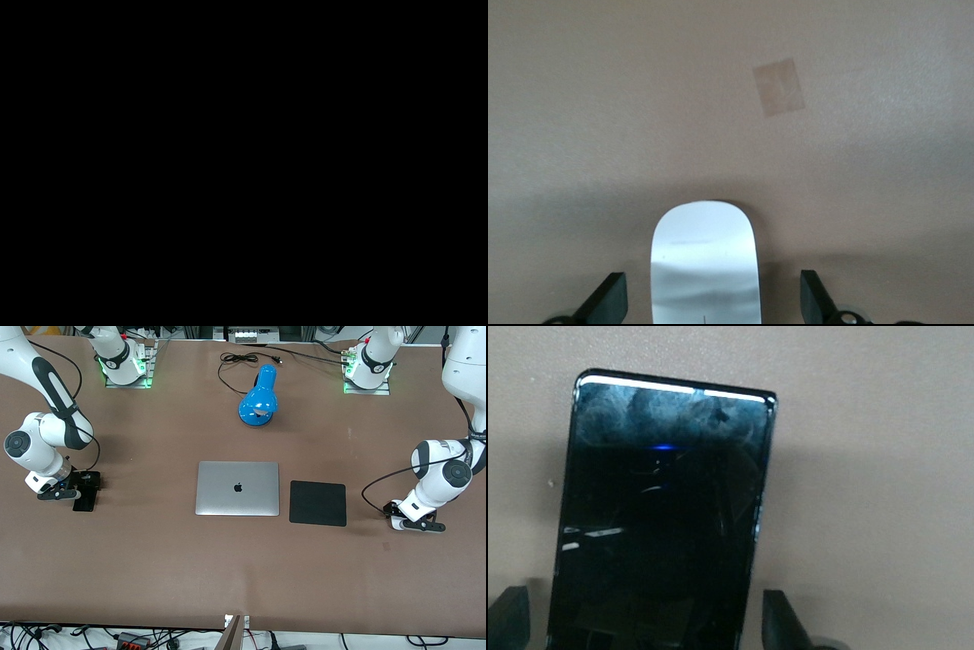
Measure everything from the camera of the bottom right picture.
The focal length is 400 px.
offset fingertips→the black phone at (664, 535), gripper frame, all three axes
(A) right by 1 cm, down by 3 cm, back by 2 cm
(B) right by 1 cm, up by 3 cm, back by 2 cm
(B)

